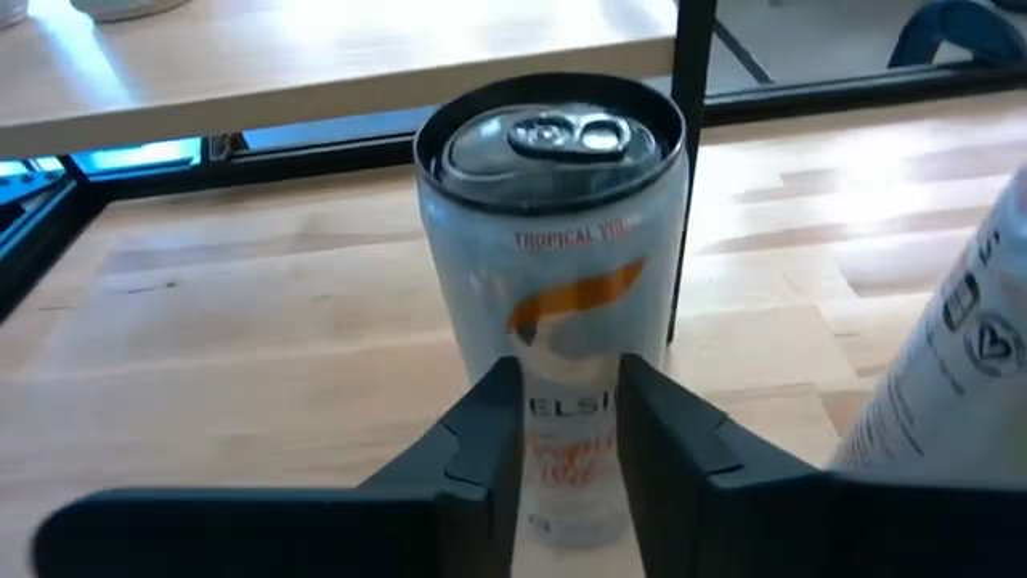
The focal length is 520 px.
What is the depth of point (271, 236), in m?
0.359
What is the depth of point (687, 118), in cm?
17.0
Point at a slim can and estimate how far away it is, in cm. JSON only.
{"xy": [551, 151], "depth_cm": 9.6}
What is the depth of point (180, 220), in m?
0.387
